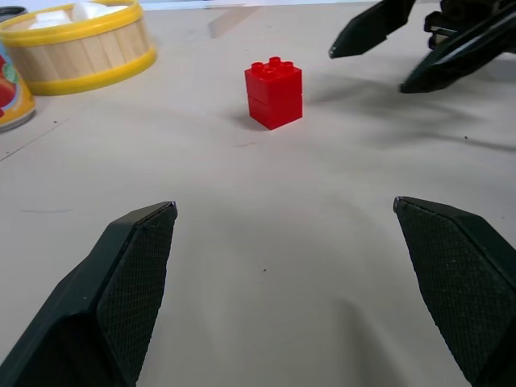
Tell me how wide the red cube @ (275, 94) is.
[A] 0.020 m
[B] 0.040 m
[B] 0.040 m

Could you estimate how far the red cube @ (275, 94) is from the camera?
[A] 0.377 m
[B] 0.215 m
[B] 0.215 m

